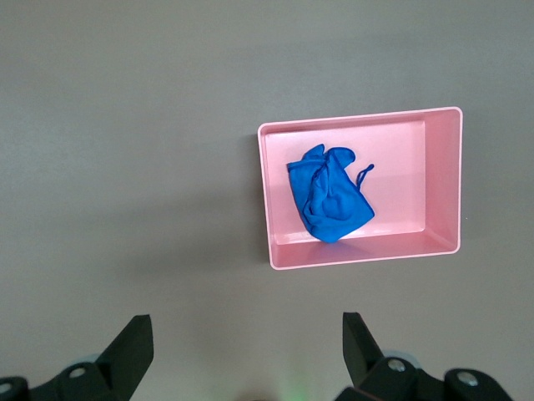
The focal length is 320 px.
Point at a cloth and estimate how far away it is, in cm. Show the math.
Pixel: (332, 206)
Endpoints: (311, 148), (358, 227)
Apparent span = √((358 − 311)² + (227 − 148)²) = 92 px
True span ≈ 16.9 cm
Depth = focal length × true span ÷ apparent span = 320 × 16.9 ÷ 92 = 58.8 cm
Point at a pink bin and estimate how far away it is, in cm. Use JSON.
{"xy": [410, 190], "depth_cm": 61.1}
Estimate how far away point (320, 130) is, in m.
0.593
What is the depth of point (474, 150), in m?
0.598
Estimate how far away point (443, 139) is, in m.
0.538
